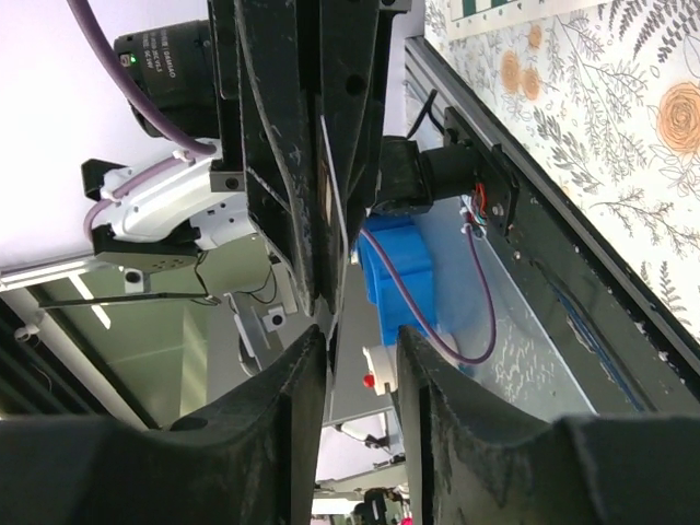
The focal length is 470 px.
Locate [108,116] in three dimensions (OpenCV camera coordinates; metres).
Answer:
(-0.379, -0.229, 0.753)

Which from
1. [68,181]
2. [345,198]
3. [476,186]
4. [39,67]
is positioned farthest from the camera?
[68,181]

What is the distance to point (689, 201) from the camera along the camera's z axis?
27.5cm

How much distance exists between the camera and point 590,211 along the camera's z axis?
37.5 cm

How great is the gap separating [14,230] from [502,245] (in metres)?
0.832

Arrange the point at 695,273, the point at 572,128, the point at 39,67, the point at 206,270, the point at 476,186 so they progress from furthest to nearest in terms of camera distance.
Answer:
1. the point at 206,270
2. the point at 39,67
3. the point at 476,186
4. the point at 572,128
5. the point at 695,273

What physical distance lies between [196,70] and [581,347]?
38.3 cm

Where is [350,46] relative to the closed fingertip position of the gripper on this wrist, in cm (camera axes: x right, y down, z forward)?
(-0.4, -9.8, 2.1)

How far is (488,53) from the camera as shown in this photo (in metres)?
0.491

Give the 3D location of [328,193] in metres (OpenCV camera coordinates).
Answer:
(-0.007, -0.024, 0.163)

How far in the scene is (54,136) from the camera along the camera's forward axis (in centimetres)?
76.0

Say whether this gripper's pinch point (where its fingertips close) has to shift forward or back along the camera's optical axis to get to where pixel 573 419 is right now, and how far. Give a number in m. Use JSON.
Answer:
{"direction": "back", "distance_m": 0.116}

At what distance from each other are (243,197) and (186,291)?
61.6 cm

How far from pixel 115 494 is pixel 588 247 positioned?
418mm

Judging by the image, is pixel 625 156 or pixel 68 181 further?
pixel 68 181

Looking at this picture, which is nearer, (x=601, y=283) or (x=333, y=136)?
(x=333, y=136)

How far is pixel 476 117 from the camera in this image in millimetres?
548

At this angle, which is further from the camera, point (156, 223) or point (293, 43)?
point (156, 223)

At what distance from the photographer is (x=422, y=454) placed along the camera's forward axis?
8.1cm

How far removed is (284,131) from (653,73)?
247mm

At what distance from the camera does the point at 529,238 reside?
481mm

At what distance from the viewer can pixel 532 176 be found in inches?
17.99

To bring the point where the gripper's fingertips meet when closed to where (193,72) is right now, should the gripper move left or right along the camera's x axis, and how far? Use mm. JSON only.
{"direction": "left", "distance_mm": 87}

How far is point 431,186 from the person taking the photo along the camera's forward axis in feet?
1.814

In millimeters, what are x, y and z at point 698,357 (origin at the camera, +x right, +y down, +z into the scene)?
(229, 62, 300)

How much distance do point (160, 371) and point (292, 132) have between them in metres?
3.529

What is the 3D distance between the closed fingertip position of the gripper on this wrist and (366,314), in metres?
1.041
